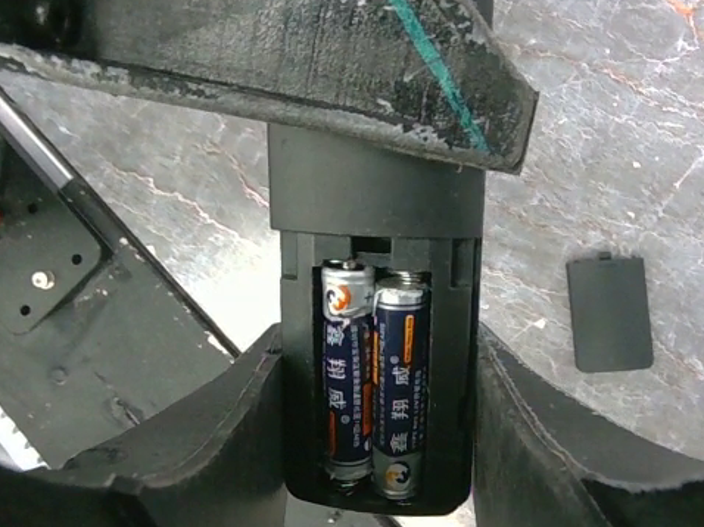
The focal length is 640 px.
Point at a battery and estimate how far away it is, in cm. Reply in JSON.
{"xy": [404, 337], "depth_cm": 11.6}
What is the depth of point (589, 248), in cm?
33.0
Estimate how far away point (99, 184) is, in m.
0.36
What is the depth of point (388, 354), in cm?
11.7
